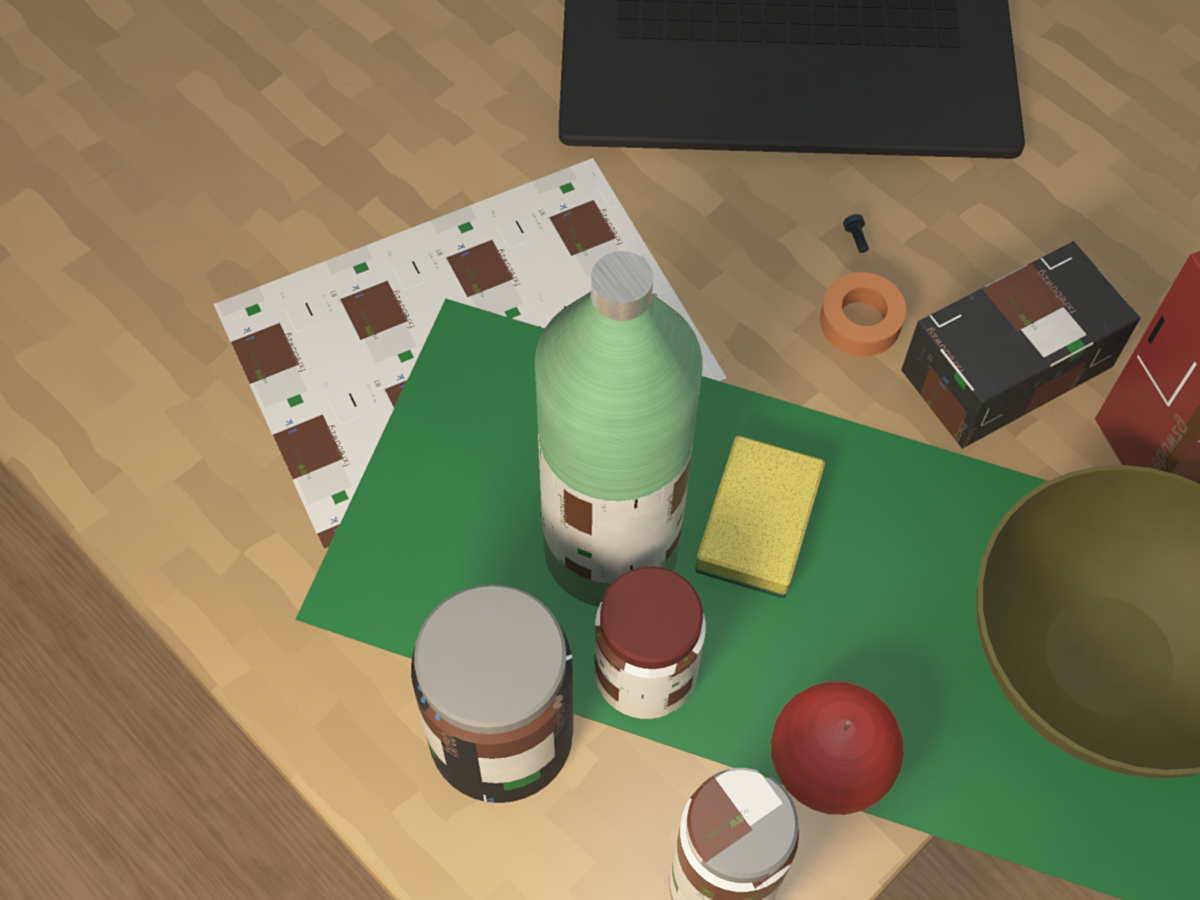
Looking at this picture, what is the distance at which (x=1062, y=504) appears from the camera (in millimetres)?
1016

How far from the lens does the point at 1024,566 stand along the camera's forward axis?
3.353 feet

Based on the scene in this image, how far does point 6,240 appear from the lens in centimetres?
116.1

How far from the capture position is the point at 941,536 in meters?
1.059

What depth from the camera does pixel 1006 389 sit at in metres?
1.038

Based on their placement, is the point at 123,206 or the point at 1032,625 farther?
the point at 123,206

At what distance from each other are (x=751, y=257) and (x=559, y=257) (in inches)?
5.43

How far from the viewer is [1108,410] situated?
1.079 metres

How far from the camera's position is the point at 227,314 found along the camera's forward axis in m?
1.134

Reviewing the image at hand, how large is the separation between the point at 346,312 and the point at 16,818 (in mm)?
834

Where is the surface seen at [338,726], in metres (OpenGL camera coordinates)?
(-0.161, -0.170, -0.995)

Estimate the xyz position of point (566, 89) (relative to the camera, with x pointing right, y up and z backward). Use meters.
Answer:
(-0.025, 0.271, -1.216)

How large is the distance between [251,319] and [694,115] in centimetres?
36.0

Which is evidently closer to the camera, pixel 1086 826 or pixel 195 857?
pixel 1086 826

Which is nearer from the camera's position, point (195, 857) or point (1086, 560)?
point (1086, 560)

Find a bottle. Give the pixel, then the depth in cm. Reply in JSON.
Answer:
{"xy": [614, 429], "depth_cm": 82.5}

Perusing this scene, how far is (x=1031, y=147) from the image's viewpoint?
121.1 cm

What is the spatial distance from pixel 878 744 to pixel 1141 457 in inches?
11.30
